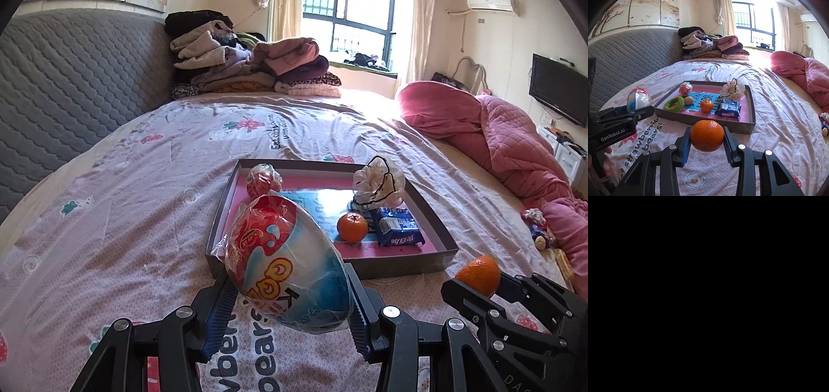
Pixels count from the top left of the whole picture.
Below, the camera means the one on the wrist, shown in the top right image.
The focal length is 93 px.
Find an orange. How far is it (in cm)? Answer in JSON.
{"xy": [706, 137], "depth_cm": 9.2}
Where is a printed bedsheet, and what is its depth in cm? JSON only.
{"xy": [776, 120], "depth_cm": 21.9}
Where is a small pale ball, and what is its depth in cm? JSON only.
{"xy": [688, 100], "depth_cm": 29.8}
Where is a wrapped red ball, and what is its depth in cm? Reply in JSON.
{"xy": [685, 89], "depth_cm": 33.7}
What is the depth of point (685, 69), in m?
0.676
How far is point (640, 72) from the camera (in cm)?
66.7
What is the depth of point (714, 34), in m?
2.125
